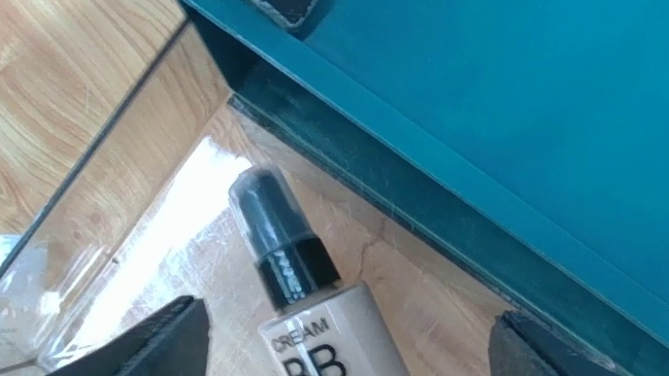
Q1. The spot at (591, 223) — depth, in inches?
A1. approximately 6.1 inches

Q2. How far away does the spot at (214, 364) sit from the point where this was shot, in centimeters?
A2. approximately 30.5 centimeters

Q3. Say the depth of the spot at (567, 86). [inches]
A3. approximately 6.3 inches

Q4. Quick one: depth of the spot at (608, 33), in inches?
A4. approximately 6.4 inches

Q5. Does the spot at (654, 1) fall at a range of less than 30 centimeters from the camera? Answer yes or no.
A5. yes

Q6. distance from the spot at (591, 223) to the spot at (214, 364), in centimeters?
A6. approximately 20.3 centimeters

